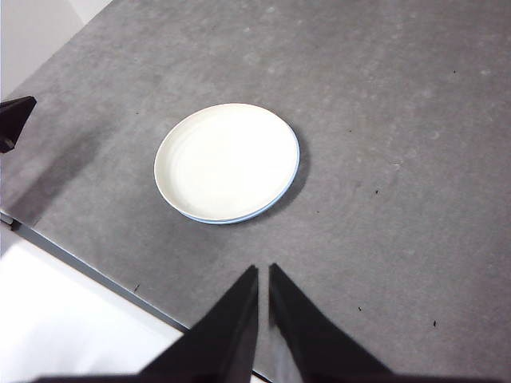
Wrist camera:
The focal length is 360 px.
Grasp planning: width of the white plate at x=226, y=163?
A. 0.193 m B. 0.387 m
A
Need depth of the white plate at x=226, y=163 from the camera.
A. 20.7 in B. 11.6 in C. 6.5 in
A
